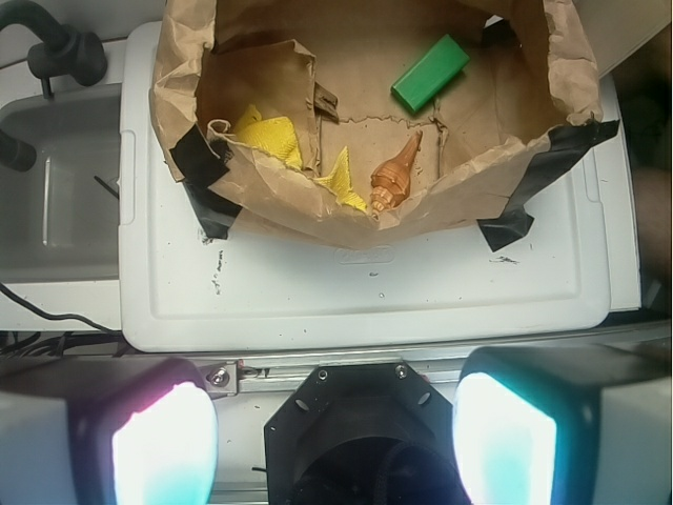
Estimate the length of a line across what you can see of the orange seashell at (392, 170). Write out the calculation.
True span: about 2.6 cm
Edge pixels: (378, 167), (411, 174)
Span in the image = sqrt((411 - 378)^2 + (174 - 167)^2) = 34 px
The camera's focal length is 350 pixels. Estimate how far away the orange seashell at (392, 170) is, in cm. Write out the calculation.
Distance = focal length * true span / span in the image = 350 * 2.6 / 34 = 26.8 cm
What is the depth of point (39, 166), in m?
0.37
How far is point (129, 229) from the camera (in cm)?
29.1
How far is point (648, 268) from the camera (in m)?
0.28
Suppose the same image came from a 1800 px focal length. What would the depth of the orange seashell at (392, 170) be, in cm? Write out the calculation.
Distance = focal length * true span / span in the image = 1800 * 2.6 / 34 = 137.6 cm
